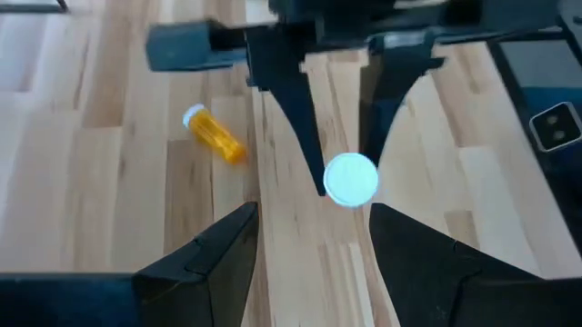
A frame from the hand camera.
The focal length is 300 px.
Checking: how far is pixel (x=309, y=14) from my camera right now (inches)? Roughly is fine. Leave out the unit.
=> 5
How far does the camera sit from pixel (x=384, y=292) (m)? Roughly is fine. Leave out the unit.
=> 0.26
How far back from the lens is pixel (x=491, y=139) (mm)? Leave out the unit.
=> 333
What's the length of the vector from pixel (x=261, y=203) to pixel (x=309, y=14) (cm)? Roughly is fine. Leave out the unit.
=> 18
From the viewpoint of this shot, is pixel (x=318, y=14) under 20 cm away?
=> yes
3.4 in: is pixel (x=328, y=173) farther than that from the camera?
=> yes
